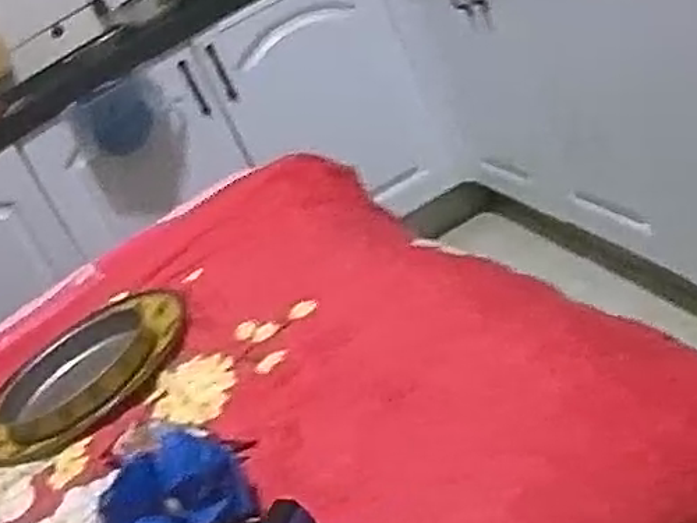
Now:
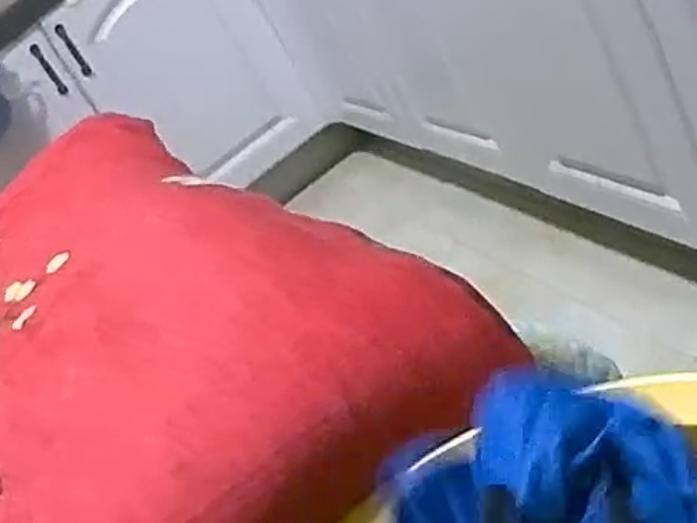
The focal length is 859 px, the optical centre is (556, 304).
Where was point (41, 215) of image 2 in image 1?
[255, 251]
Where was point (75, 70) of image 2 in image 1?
[221, 92]
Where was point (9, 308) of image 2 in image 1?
[246, 348]
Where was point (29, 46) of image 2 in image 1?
[178, 62]
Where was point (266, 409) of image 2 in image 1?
[632, 503]
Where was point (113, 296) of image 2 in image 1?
[394, 359]
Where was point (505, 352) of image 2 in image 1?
out of view
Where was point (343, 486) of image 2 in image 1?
out of view
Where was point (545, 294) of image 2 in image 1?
hidden
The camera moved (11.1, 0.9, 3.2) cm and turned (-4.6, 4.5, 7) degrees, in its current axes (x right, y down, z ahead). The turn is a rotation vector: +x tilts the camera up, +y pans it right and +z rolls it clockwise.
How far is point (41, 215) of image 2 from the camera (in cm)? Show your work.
Same point in image 1: (255, 251)
Lens distortion: too large to triangulate
Estimated depth ≈ 56.1 cm
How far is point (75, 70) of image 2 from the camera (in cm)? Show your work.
Same point in image 1: (221, 92)
Lens distortion: too large to triangulate
Estimated depth ≈ 150.2 cm
